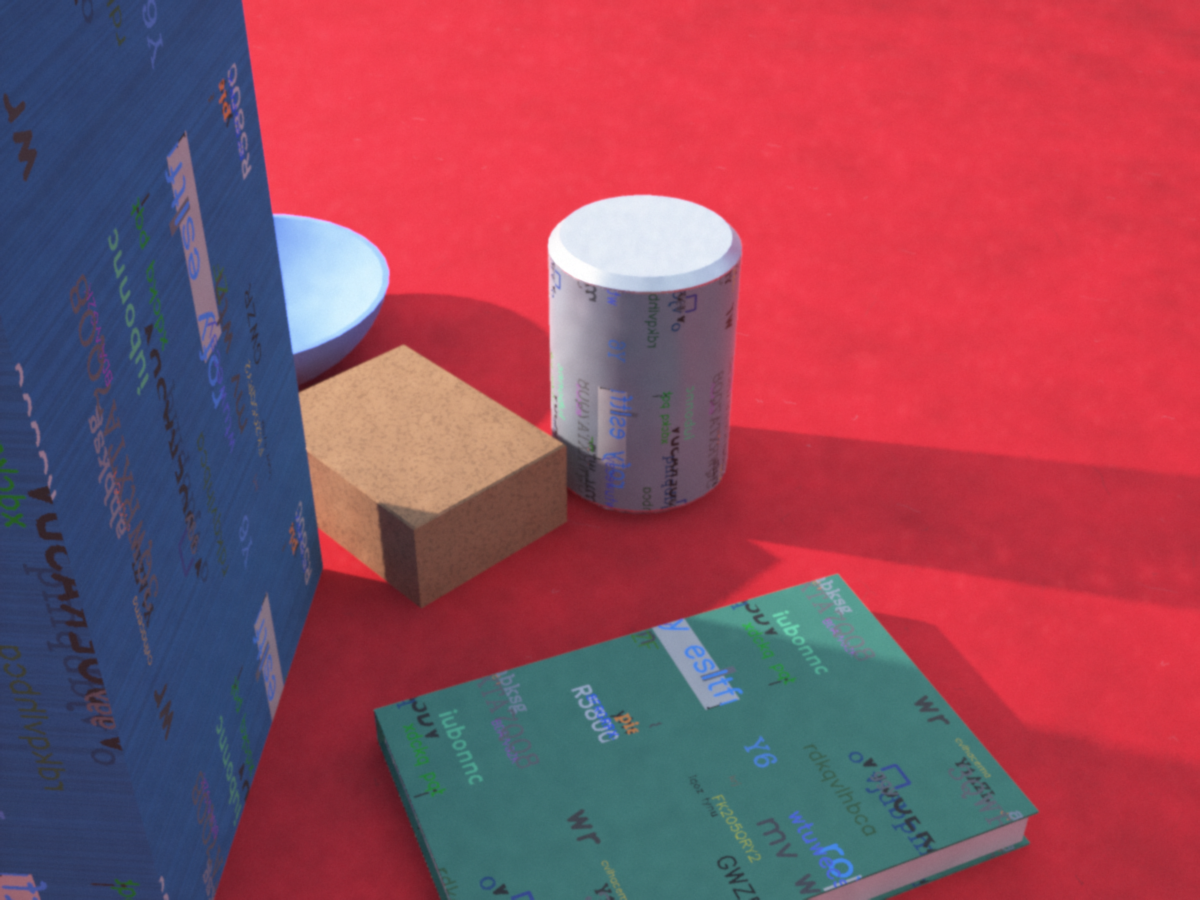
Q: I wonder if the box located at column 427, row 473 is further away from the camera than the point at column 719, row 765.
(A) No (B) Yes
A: (B) Yes
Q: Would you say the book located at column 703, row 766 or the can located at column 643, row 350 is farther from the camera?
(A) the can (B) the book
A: (A) the can
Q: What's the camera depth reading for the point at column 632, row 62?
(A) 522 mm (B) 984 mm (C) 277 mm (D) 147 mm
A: (B) 984 mm
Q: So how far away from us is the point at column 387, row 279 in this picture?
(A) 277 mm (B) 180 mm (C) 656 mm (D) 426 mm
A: (C) 656 mm
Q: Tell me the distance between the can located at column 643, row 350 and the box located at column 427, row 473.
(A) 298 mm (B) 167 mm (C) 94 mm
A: (C) 94 mm
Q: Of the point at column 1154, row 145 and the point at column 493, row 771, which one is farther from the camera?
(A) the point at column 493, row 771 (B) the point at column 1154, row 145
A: (B) the point at column 1154, row 145
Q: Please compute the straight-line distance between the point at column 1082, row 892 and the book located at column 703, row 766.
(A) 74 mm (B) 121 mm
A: (B) 121 mm
